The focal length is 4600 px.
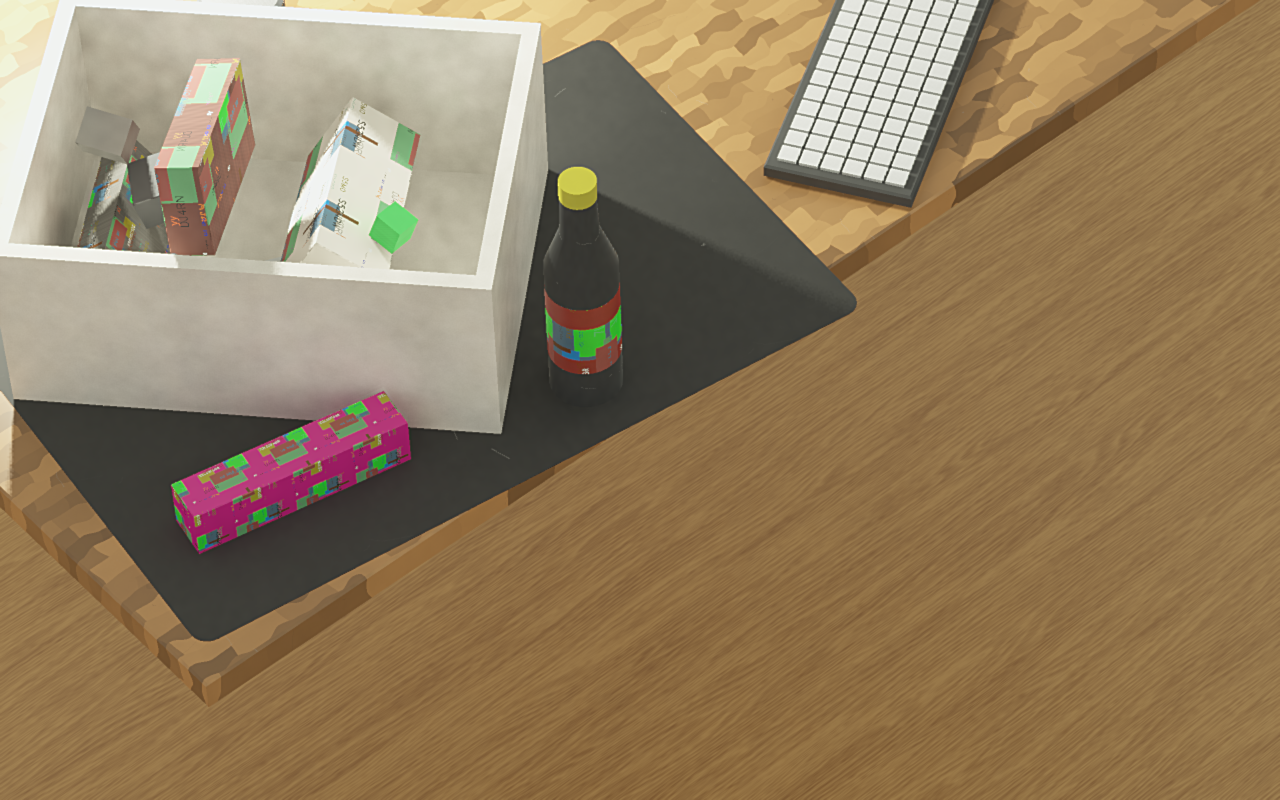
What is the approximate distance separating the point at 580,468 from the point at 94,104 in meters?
1.028

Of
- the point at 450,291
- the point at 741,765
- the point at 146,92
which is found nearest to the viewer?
the point at 450,291

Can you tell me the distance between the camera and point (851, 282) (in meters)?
4.941

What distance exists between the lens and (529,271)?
3.816 m

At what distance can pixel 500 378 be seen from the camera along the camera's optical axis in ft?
12.043

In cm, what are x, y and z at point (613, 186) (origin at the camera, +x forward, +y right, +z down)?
(388.2, -2.2, -18.0)

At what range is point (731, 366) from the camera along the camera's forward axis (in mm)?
3743

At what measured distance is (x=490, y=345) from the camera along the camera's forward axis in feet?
11.883

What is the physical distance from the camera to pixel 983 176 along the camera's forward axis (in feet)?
12.804

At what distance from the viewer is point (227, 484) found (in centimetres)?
361.0

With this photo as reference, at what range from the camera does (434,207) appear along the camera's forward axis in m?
3.866

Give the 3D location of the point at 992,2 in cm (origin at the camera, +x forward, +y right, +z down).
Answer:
(401.5, 30.8, -34.7)

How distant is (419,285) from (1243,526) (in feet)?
4.560

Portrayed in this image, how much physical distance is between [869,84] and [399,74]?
1.358 feet

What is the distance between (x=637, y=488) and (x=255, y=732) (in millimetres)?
490

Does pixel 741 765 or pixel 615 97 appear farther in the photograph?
pixel 741 765

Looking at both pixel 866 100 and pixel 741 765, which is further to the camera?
pixel 741 765
